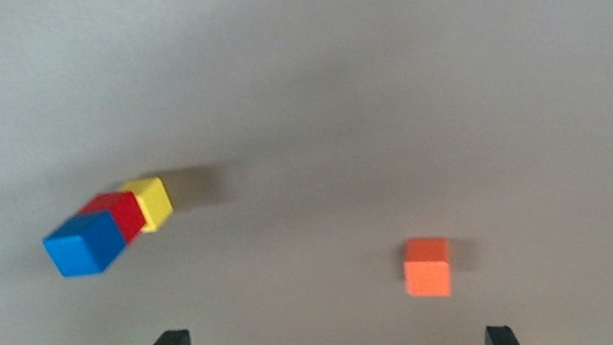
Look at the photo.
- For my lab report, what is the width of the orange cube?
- About 53 mm
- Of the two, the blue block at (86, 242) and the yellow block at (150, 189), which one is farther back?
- The yellow block
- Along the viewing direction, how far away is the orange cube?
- About 596 mm
